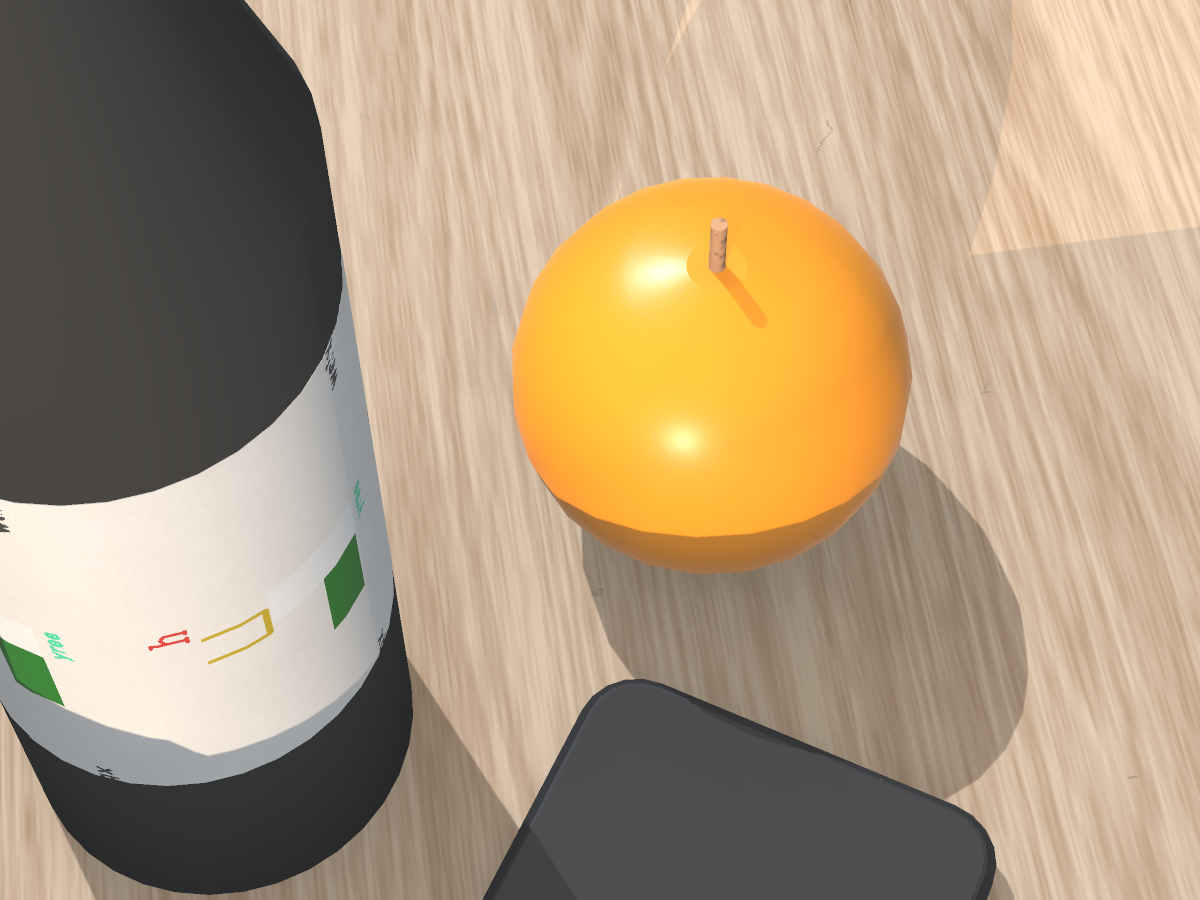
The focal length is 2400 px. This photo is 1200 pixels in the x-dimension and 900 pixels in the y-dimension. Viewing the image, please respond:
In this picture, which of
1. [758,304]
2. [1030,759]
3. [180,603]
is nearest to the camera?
[180,603]

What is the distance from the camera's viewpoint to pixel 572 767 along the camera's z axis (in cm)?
36.8

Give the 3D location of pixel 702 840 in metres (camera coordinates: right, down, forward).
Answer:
(0.015, 0.059, 0.361)

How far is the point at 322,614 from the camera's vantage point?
12.40 inches

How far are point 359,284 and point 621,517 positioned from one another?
88 millimetres

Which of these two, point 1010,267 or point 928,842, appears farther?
point 1010,267

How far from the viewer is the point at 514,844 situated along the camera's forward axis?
1.189ft

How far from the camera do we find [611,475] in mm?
359

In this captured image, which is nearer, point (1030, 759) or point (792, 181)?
point (1030, 759)

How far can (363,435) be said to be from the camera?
309 millimetres

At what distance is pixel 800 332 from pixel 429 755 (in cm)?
9.0

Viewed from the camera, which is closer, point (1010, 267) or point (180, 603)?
point (180, 603)

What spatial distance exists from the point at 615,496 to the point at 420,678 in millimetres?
49

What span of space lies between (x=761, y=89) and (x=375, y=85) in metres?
0.073

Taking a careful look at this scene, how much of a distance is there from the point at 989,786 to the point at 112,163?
0.193 meters

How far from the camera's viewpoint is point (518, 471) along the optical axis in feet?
1.333

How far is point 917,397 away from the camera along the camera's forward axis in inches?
16.30

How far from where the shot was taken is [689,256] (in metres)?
0.358

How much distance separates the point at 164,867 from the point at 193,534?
0.096 meters

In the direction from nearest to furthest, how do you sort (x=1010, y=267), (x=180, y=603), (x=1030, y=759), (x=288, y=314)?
(x=288, y=314) → (x=180, y=603) → (x=1030, y=759) → (x=1010, y=267)

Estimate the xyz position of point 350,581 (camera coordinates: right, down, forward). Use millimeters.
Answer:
(-33, 17, 319)

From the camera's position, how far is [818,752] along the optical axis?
37.0 centimetres

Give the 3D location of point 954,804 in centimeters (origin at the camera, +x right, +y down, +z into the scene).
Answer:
(5.5, 5.5, 37.3)
